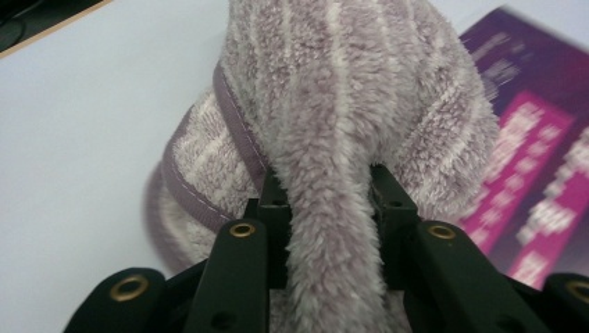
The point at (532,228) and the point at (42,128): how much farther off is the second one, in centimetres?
About 5.3 cm
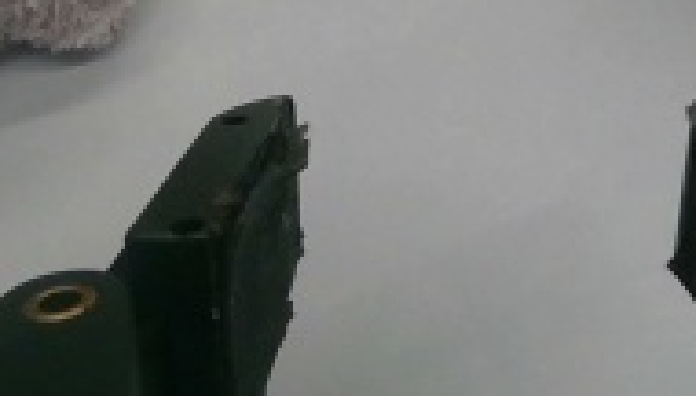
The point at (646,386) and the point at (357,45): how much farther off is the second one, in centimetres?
About 4.2 cm
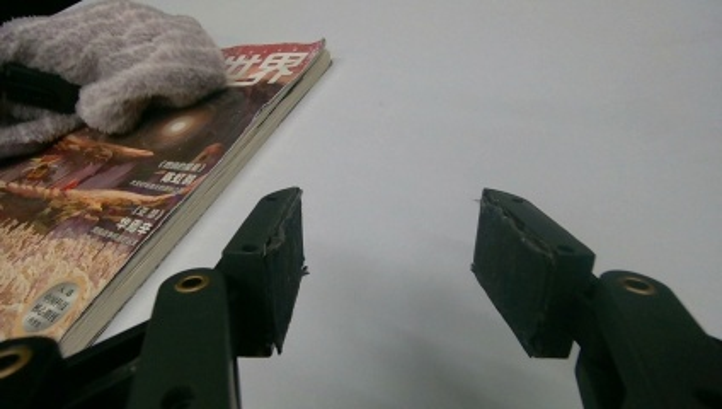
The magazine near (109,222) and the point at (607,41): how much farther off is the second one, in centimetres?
About 5.5 cm
